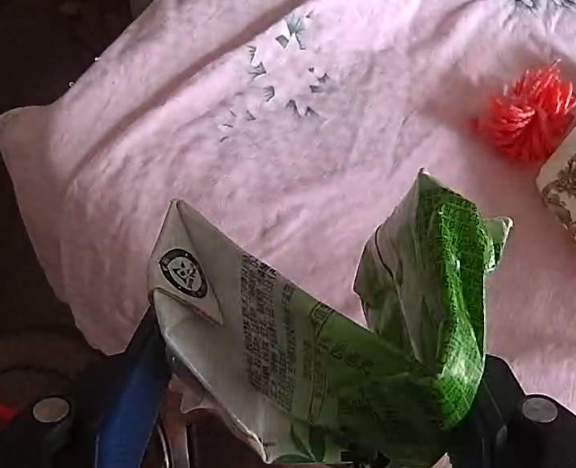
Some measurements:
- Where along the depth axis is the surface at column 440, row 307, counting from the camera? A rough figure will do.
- 87 mm
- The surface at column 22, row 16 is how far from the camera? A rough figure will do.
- 1295 mm
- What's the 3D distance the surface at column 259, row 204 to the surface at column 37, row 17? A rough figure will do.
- 1466 mm
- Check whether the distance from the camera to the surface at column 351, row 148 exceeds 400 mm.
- no
